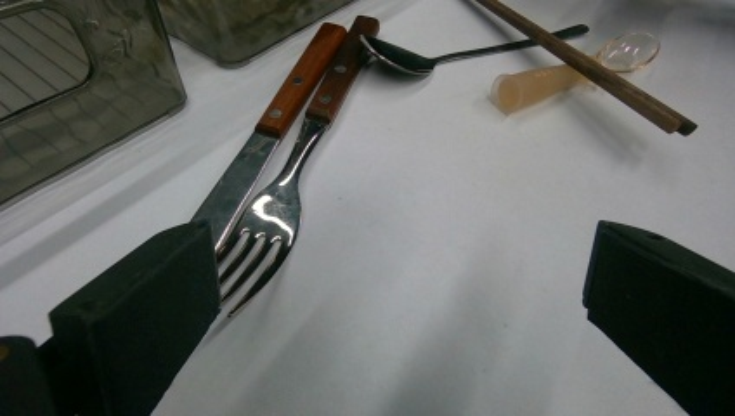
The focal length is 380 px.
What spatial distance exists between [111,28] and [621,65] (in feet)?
0.90

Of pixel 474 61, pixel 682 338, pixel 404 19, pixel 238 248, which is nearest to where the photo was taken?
pixel 682 338

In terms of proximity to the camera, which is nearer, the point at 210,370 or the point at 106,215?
the point at 210,370

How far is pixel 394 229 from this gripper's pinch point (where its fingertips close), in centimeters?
4.4

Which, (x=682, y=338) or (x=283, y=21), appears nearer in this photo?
(x=682, y=338)

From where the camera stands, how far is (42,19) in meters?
0.12

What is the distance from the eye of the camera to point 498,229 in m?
0.16

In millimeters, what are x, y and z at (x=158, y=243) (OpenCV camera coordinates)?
(-41, 7, 74)

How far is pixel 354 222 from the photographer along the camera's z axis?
0.514 ft

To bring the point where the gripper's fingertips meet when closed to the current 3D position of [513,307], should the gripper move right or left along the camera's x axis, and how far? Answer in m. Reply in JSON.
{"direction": "right", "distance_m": 0.046}

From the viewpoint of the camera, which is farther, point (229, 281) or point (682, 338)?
point (229, 281)

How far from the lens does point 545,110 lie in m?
0.21

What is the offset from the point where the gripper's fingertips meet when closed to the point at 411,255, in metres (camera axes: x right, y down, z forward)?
(0.008, 0.012, 0.037)

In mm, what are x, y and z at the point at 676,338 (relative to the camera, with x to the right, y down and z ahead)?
(55, 23, 66)

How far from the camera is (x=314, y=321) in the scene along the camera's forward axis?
0.431ft

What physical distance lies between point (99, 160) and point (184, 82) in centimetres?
6.1

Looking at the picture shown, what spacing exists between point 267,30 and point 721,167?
0.26 metres

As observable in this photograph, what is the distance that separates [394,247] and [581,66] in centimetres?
15.5

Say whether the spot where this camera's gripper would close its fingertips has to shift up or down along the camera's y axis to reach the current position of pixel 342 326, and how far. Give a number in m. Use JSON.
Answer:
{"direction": "down", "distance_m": 0.034}

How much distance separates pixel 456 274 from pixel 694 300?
0.289ft

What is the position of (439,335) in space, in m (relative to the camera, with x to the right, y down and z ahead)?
(0.026, 0.045, 0.133)

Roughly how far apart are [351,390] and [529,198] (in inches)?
4.58

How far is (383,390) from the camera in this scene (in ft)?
0.40

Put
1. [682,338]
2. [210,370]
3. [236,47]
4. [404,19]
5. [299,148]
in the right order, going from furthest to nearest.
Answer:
[404,19] → [236,47] → [299,148] → [210,370] → [682,338]

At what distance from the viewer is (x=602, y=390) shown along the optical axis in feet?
0.42

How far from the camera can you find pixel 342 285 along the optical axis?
14.0cm

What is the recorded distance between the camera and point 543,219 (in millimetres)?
169
